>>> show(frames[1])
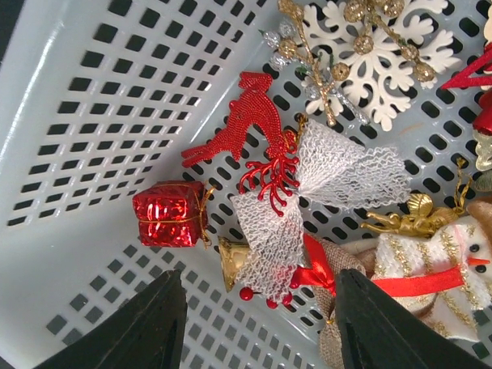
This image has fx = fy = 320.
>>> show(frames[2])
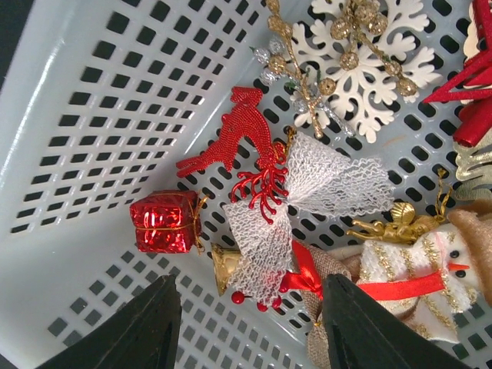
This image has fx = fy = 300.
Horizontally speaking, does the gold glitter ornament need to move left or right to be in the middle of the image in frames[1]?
Left.
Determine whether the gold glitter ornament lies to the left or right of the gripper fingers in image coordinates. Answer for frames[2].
Right.
